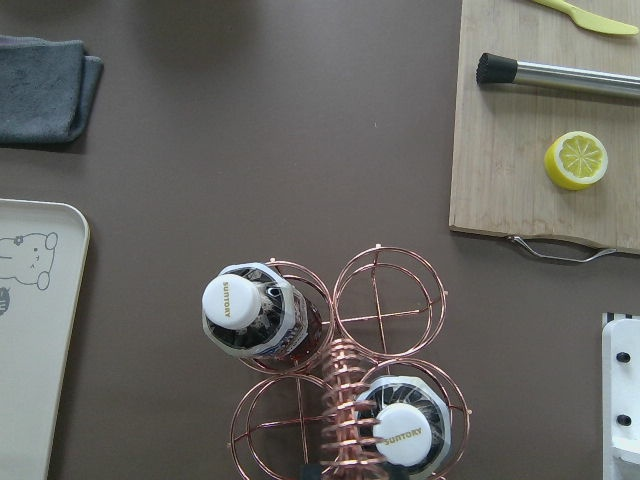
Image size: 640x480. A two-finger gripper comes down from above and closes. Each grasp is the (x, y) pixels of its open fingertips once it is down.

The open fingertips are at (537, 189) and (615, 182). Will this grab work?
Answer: No

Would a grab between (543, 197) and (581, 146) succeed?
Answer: No

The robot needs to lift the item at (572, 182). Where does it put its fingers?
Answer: [[547, 135], [596, 193]]

